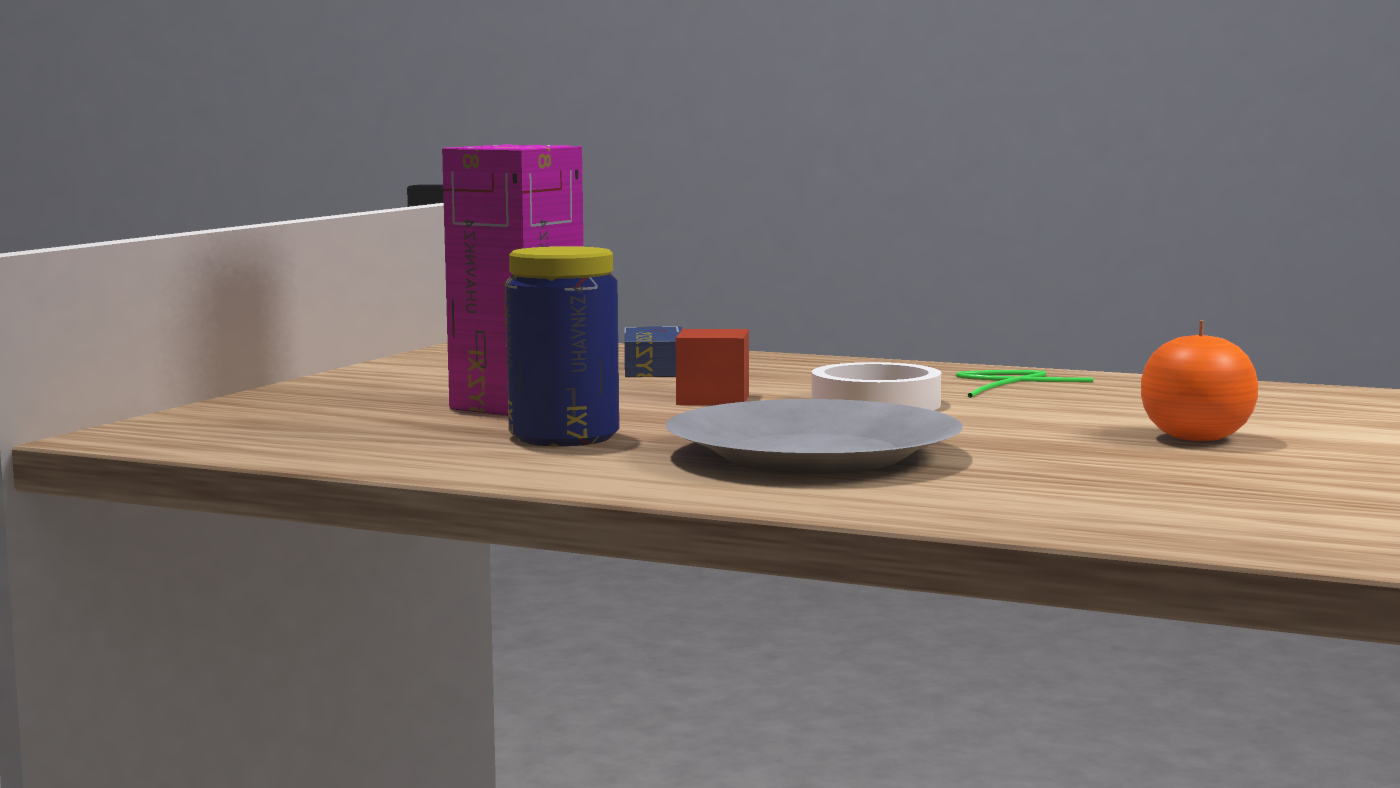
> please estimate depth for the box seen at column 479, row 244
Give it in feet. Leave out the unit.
4.3
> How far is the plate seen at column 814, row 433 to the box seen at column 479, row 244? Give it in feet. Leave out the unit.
0.9
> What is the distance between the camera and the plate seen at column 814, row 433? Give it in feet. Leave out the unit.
4.1
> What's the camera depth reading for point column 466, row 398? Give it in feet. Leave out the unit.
4.4
